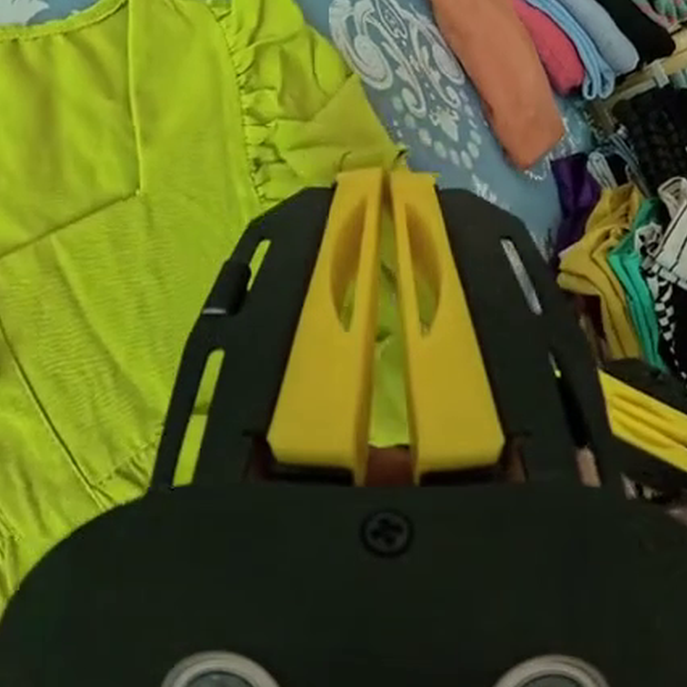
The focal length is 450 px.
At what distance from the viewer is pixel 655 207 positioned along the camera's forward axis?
1.997ft

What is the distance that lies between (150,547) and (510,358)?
0.205 feet

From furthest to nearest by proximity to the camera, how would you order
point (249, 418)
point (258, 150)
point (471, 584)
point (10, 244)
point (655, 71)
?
point (655, 71) > point (258, 150) > point (10, 244) > point (249, 418) > point (471, 584)

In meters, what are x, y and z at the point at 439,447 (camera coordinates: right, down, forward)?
(0.014, 0.016, 0.070)

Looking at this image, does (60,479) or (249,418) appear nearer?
(249,418)

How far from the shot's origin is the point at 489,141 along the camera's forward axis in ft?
1.750

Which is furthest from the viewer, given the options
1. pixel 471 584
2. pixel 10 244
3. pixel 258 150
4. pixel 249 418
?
pixel 258 150

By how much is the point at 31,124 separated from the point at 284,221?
0.174m

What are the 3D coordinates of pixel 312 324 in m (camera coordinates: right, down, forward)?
(-0.006, -0.003, 0.084)

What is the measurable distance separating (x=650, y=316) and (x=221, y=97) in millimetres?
534

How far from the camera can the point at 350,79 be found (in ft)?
1.050

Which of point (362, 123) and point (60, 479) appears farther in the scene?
point (362, 123)

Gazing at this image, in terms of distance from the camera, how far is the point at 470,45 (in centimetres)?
48.7

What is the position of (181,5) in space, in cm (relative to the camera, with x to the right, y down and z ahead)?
(-11.4, -20.9, 23.0)

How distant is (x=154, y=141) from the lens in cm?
22.1

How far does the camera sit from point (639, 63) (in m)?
0.755

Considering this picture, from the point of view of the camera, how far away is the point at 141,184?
217 mm

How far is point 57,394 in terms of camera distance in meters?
0.181

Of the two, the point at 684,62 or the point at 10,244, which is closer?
the point at 10,244

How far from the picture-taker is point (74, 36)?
7.49 inches

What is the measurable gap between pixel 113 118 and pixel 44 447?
0.167 meters

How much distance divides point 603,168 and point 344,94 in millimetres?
729

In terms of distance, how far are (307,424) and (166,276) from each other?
0.173 m
